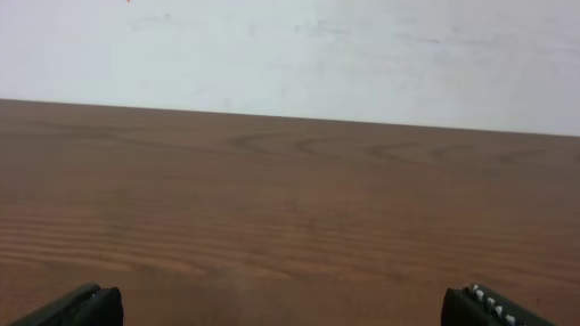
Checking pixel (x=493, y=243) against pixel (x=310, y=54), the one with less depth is pixel (x=493, y=243).
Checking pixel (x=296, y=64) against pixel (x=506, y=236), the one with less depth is pixel (x=506, y=236).
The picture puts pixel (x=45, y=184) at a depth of 40.2 cm.
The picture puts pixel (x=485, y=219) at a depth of 41.6 cm.
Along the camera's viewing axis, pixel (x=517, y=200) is 45.8 cm out.
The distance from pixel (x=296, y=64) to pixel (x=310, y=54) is 2.6 cm.
